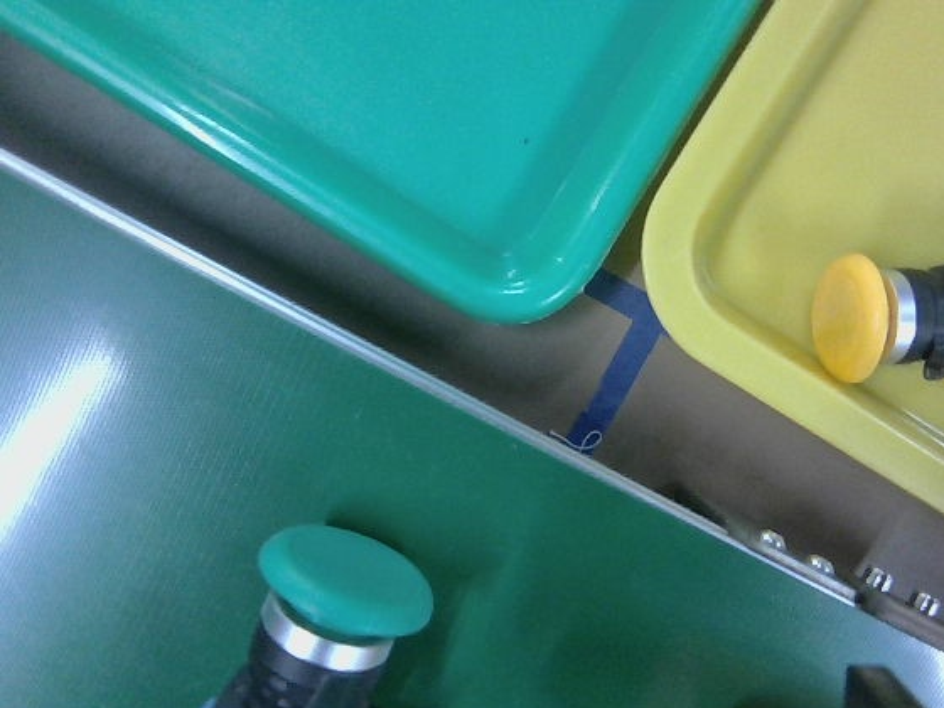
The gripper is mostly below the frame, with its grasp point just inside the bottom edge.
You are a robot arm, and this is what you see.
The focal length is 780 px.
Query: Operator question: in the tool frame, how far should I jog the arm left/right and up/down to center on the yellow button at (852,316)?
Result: Right by 78 millimeters, up by 75 millimeters
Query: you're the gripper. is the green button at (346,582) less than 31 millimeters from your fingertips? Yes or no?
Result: No
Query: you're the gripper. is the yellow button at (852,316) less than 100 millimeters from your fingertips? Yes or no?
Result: No
